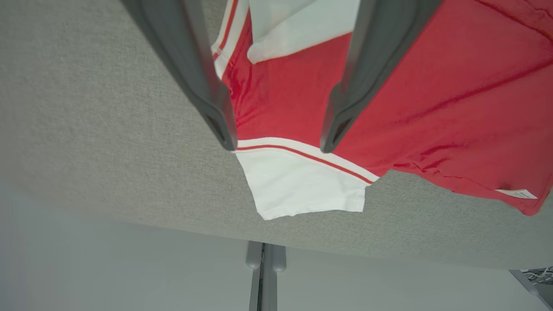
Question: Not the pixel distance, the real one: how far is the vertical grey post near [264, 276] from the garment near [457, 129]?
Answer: The distance is about 20.5 in.

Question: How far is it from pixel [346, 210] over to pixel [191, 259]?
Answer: Looks like 17.4 in.

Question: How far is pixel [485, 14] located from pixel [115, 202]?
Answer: Close to 17.5 in.

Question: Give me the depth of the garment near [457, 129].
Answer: I'd say 8.2 in.

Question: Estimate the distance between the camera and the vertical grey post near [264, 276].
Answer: Roughly 21.4 in from the viewpoint.

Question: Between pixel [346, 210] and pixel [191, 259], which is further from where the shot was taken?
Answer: Pixel [191, 259] is more distant.

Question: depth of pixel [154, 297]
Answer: Pixel [154, 297] sits about 17.1 in away.

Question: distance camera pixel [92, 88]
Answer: Around 7.6 in.

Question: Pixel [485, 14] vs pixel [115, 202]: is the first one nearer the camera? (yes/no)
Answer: Yes

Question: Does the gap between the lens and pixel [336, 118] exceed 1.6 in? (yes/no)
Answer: Yes

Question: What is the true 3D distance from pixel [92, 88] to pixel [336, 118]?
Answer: Straight line: 9.1 in.

